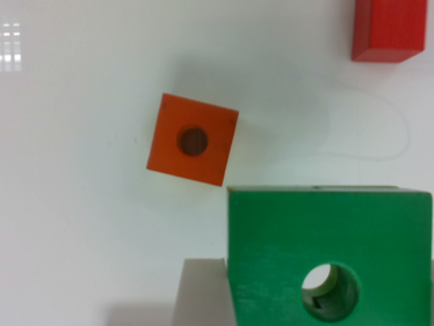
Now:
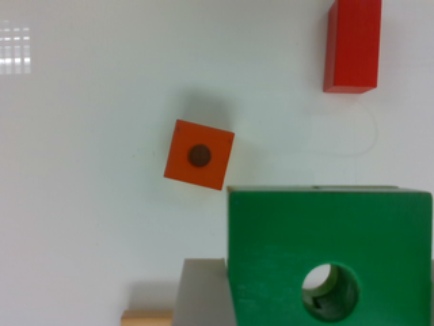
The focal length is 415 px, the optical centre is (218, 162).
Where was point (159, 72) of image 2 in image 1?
[142, 36]
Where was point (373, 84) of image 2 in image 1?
[419, 47]
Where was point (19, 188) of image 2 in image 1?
out of view
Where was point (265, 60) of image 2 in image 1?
[277, 21]
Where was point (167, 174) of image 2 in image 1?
[151, 165]
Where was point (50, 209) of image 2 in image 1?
[4, 211]
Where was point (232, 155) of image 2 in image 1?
[235, 142]
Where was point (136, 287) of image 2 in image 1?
[113, 310]
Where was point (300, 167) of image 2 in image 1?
[322, 158]
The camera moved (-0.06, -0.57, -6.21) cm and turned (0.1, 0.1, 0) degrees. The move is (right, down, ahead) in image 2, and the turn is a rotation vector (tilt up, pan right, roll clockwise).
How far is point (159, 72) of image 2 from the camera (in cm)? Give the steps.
Match in image 1: (142, 36)
Lens distortion: small
Without the rotation = (142, 36) rotated by (-0.1, -0.1, 0) degrees = (141, 37)
Shift in y = 37 - 72 = -35 px
Pixels from centre = 37 - 162 = -125 px
Depth = (focal length * move down - pixels from centre * move ahead) / shift = (415 * (-0.57) - (-125) * (-6.21)) / (-35) = (-236.55 - 776.25) / (-35) = -1012.8 / (-35) = 28.9 cm
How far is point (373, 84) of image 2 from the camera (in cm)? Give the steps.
Match in image 1: (419, 47)
Lens distortion: small
Without the rotation = (419, 47) rotated by (-0.1, -0.1, 0) degrees = (418, 48)
Shift in x = 418 - 373 = 45 px
Pixels from centre = 418 - 218 = 200 px
Depth = (focal length * move right - pixels from centre * move ahead) / shift = (415 * (-0.06) - 200 * (-6.21)) / 45 = (-24.9 - (-1242)) / 45 = 1217.1 / 45 = 27.0 cm
